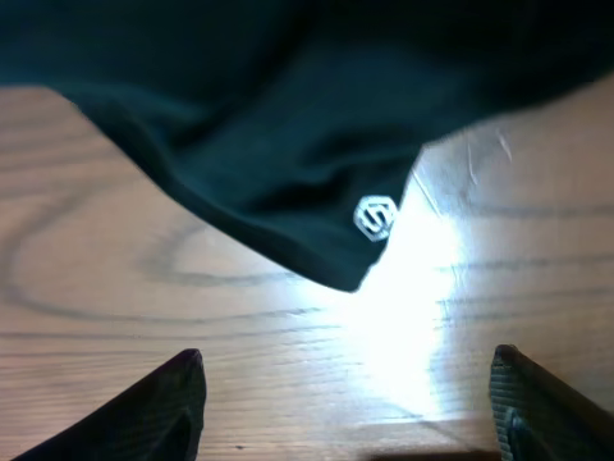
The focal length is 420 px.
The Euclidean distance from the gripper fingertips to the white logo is three inches.
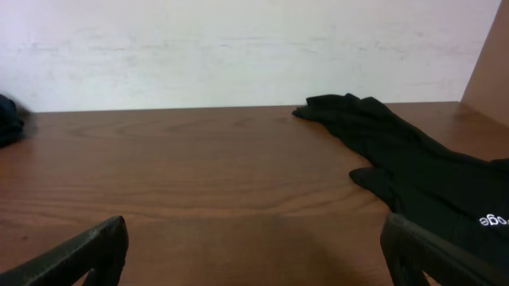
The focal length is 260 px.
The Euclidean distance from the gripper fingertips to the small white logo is fourteen inches.
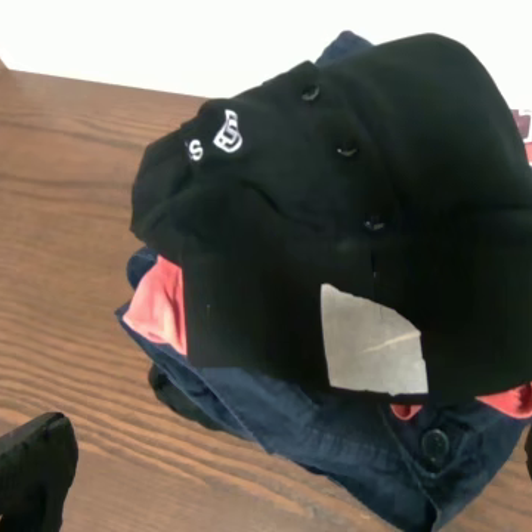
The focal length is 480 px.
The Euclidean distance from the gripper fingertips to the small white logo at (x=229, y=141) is seven inches.
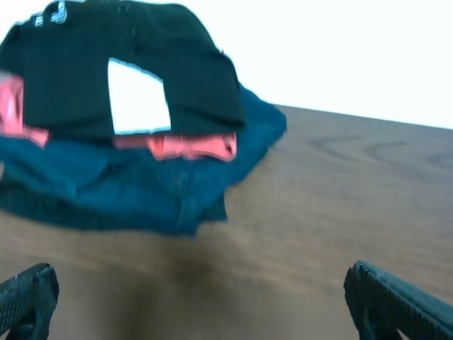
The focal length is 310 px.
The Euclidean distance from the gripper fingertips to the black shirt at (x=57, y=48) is ten inches.
